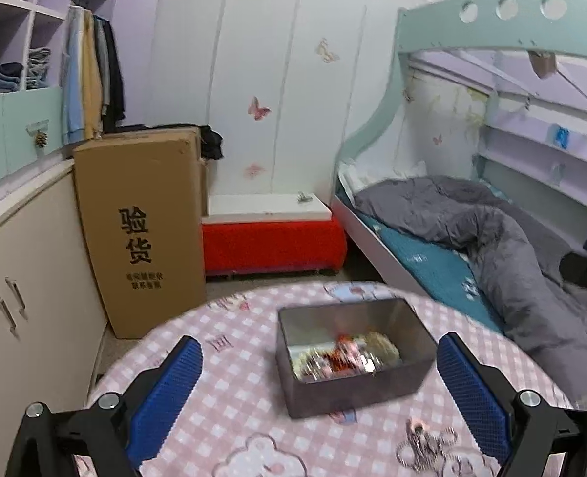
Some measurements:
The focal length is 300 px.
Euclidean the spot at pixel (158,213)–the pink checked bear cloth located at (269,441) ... 91 cm
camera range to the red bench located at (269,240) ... 151 cm
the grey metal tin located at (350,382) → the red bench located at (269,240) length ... 130 cm
